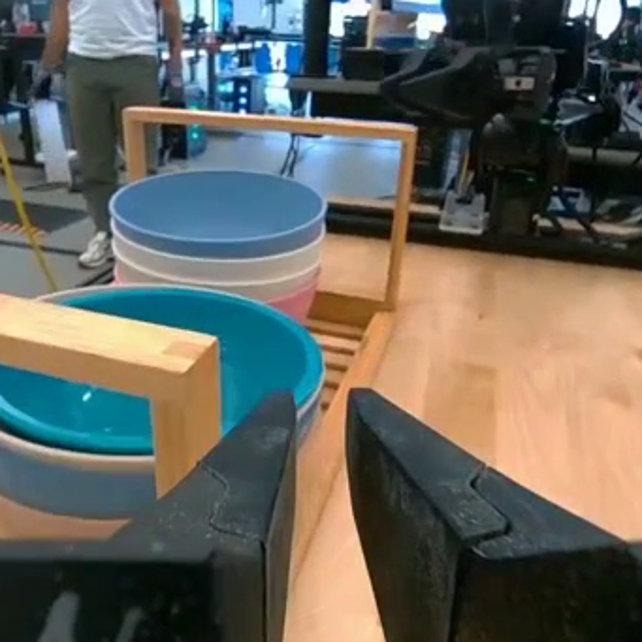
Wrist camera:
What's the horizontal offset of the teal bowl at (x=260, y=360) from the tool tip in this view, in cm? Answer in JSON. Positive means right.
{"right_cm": -1.5}
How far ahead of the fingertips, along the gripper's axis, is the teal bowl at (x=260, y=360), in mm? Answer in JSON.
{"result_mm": 185}
